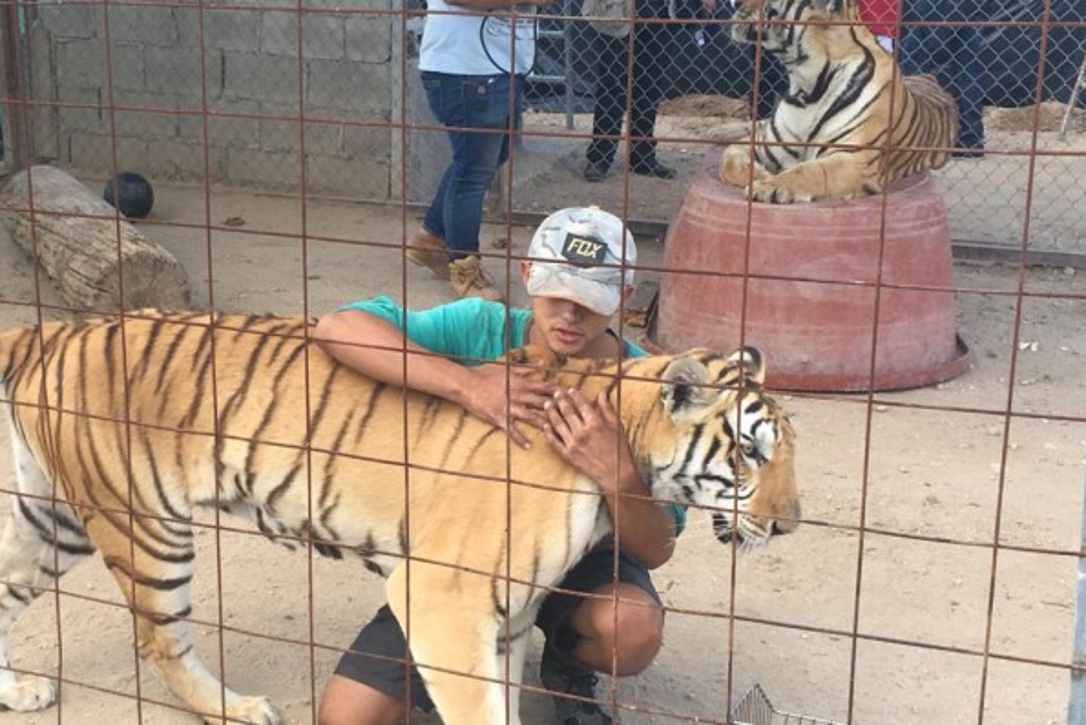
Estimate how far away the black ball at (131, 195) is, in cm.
748.0
